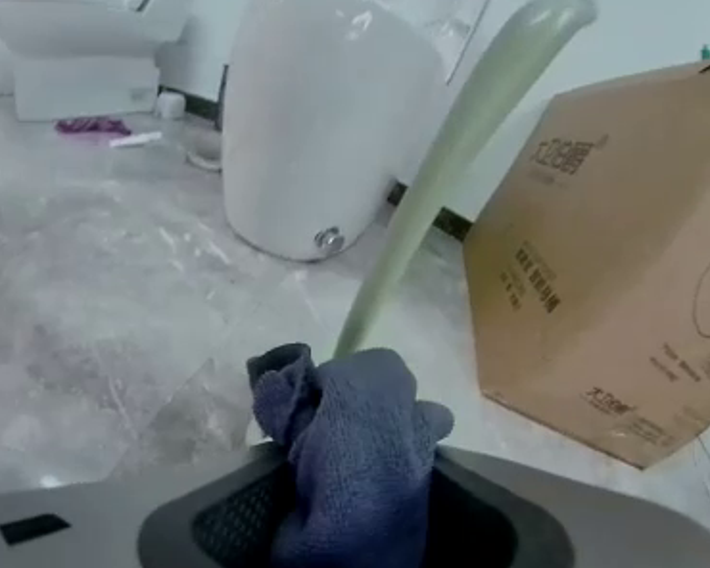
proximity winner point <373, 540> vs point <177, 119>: point <373, 540>
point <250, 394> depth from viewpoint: 12.3 inches
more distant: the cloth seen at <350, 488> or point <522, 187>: point <522, 187>
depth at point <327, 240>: 21.2 inches
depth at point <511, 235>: 26.0 inches
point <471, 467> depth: 3.0 inches
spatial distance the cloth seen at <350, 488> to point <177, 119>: 55.6 inches
